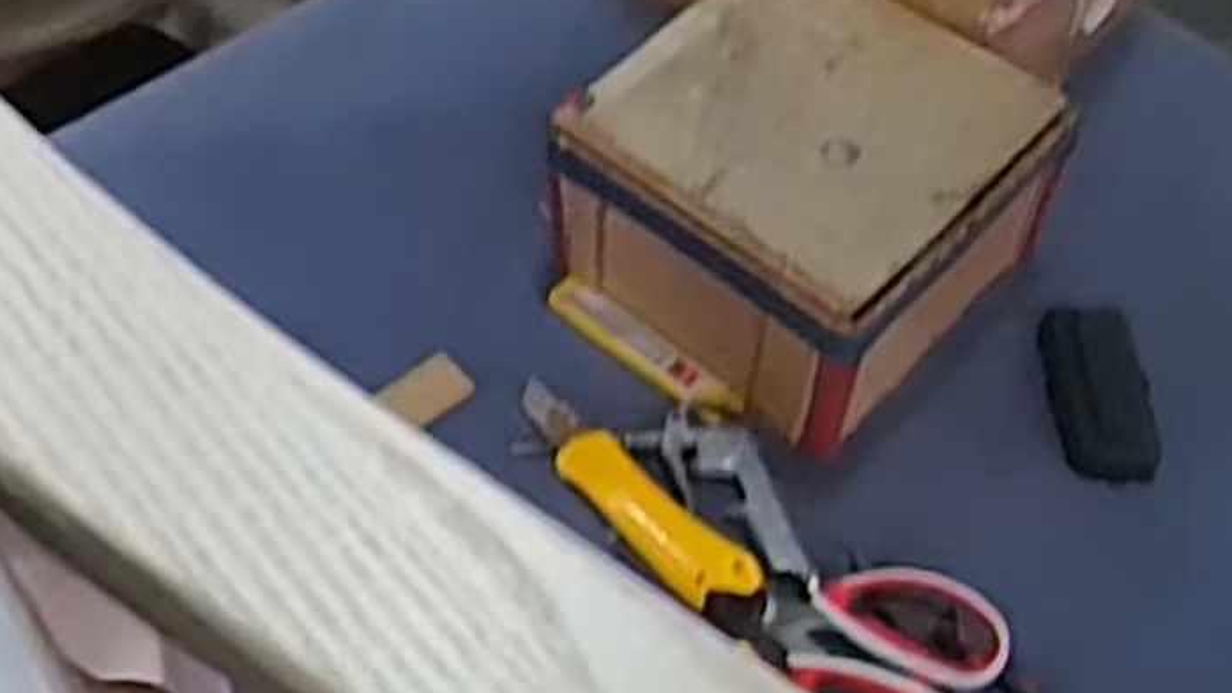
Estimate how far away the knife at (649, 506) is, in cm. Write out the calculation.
Edges: (522, 399), (758, 598)
Physical size across the view ≈ 16.4 cm
Size in pixels = √((758 - 522)² + (598 - 399)²) = 309 px
Focal length ≈ 1430 px
Distance = focal length × physical size / size in pixels = 1430 × 16.4 / 309 = 75.9 cm
